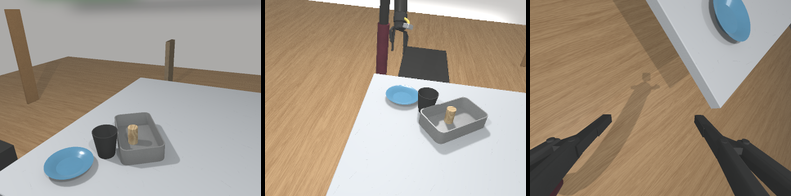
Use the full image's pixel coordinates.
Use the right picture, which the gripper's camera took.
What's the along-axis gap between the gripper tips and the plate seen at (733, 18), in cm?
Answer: 25.2 cm along the approach axis.
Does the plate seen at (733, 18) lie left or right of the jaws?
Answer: Right, no doubt.
